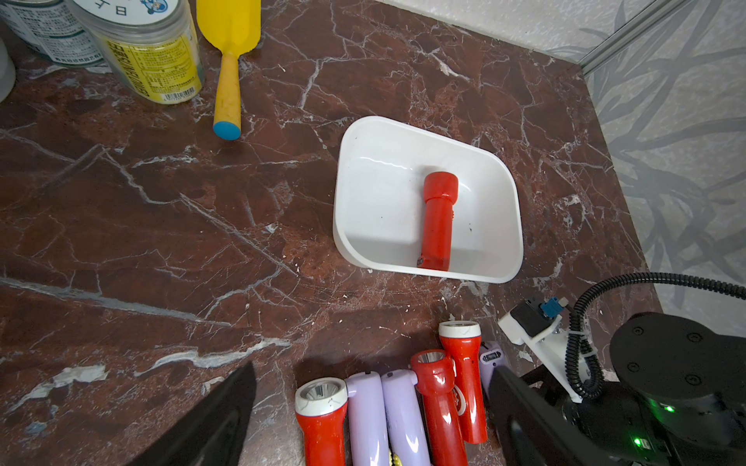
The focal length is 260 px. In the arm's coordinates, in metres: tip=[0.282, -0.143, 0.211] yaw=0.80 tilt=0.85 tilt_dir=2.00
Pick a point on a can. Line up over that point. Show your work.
Can: at (143, 33)
Spot straight below the gripper: (299, 340)
Error right in the picture ≈ -0.151 m
Error up in the picture ≈ 0.227 m
Picture right, in the arm's axes = (cos(yaw), sin(yaw)) = (cos(0.80), sin(0.80)) = (0.697, 0.717)
Picture up, in the arm's axes = (-sin(yaw), cos(yaw)) = (-0.717, 0.697)
Move = error right × picture right + error up × picture up = -0.151 × (0.697, 0.717) + 0.227 × (-0.717, 0.697) = (-0.268, 0.050) m
Target = tip + move = (0.282, -0.143) + (-0.268, 0.050) = (0.014, -0.093) m
Distance to move = √((-0.268)² + 0.050²) = 0.273 m
Lined up already (within 0.02 m)? 0.273 ≥ 0.02, so no
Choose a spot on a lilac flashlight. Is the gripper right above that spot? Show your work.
Lilac flashlight: at (366, 411)
Spot straight below the gripper: (299, 340)
Error right in the picture ≈ 0.063 m
Error up in the picture ≈ -0.059 m
Picture right, in the arm's axes = (cos(yaw), sin(yaw)) = (cos(0.80), sin(0.80)) = (0.697, 0.717)
Picture up, in the arm's axes = (-sin(yaw), cos(yaw)) = (-0.717, 0.697)
Move = error right × picture right + error up × picture up = 0.063 × (0.697, 0.717) + (-0.059) × (-0.717, 0.697) = (0.086, 0.004) m
Target = tip + move = (0.282, -0.143) + (0.086, 0.004) = (0.368, -0.139) m
Distance to move = √(0.086² + 0.004²) = 0.086 m
Lined up (within 0.02 m)? 0.086 ≥ 0.02, so no
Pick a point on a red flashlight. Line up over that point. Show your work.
Red flashlight: at (431, 363)
Spot straight below the gripper: (299, 340)
Error right in the picture ≈ 0.133 m
Error up in the picture ≈ -0.022 m
Picture right, in the arm's axes = (cos(yaw), sin(yaw)) = (cos(0.80), sin(0.80)) = (0.697, 0.717)
Picture up, in the arm's axes = (-sin(yaw), cos(yaw)) = (-0.717, 0.697)
Move = error right × picture right + error up × picture up = 0.133 × (0.697, 0.717) + (-0.022) × (-0.717, 0.697) = (0.108, 0.080) m
Target = tip + move = (0.282, -0.143) + (0.108, 0.080) = (0.390, -0.063) m
Distance to move = √(0.108² + 0.080²) = 0.134 m
Lined up already (within 0.02 m)? 0.134 ≥ 0.02, so no
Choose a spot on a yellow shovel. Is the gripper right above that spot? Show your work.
Yellow shovel: at (229, 20)
Spot straight below the gripper: (299, 340)
Error right in the picture ≈ -0.110 m
Error up in the picture ≈ 0.338 m
Picture right, in the arm's axes = (cos(yaw), sin(yaw)) = (cos(0.80), sin(0.80)) = (0.697, 0.717)
Picture up, in the arm's axes = (-sin(yaw), cos(yaw)) = (-0.717, 0.697)
Move = error right × picture right + error up × picture up = -0.110 × (0.697, 0.717) + 0.338 × (-0.717, 0.697) = (-0.319, 0.157) m
Target = tip + move = (0.282, -0.143) + (-0.319, 0.157) = (-0.037, 0.014) m
Distance to move = √((-0.319)² + 0.157²) = 0.356 m
Lined up (within 0.02 m)? 0.356 ≥ 0.02, so no
